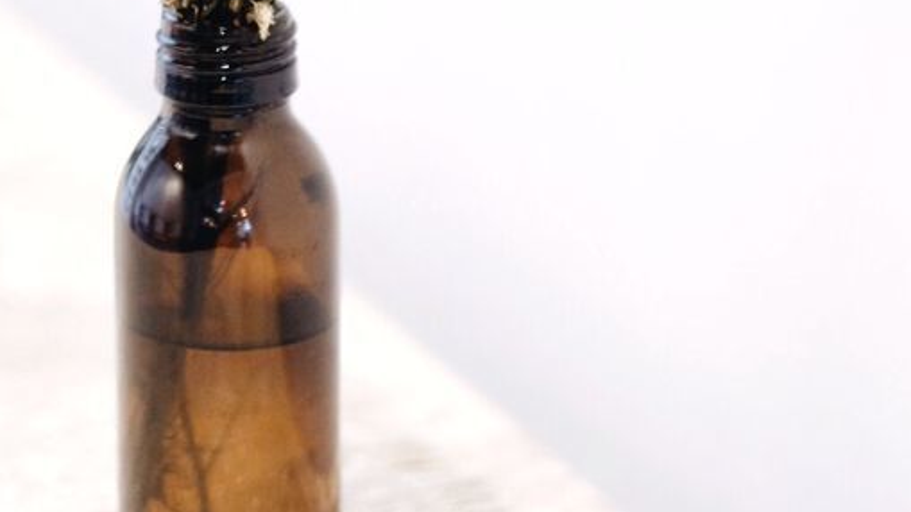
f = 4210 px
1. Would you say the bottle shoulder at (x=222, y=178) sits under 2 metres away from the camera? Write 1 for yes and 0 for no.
1
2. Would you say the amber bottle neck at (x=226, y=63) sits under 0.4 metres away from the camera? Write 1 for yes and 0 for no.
0
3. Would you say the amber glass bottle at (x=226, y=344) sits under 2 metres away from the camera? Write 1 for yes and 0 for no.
1
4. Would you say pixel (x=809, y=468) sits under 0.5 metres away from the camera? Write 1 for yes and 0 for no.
0
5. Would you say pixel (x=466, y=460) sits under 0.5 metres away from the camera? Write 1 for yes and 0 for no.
0
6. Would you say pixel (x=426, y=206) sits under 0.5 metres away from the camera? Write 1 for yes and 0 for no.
0
